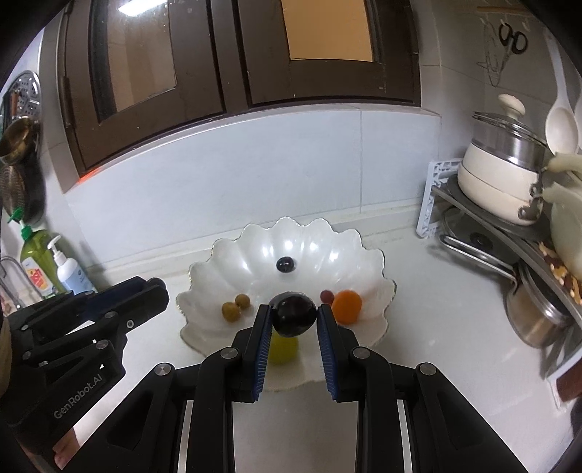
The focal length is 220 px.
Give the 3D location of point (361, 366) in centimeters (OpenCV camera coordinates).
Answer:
(2.4, 4.2, 7.1)

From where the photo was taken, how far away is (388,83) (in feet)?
1.082

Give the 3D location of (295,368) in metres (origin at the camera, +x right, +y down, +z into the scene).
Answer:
(0.001, 0.140, 0.240)

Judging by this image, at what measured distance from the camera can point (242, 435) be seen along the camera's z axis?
0.612ft

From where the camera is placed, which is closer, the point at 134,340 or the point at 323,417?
the point at 323,417

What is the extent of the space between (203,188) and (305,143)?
0.597 ft

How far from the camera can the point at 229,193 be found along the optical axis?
0.358m

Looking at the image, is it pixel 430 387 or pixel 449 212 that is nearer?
pixel 430 387

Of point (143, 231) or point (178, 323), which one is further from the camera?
point (143, 231)

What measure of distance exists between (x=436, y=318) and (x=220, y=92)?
51.1cm

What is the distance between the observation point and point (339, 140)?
0.334m

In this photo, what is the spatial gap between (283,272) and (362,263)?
13.4 cm

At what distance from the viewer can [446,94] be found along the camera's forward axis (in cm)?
28.6

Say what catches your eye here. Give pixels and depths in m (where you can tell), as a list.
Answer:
- red grape (326, 295): 0.314 m
- dark purple plum (293, 314): 0.117 m
- green-yellow fruit (282, 349): 0.236 m
- steel pan (534, 306)
- dark berry (285, 264): 0.366 m

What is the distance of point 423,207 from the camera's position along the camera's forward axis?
1.201 ft

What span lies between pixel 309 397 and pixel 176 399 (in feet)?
0.694

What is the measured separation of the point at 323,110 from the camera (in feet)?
0.988

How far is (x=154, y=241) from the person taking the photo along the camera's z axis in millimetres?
382
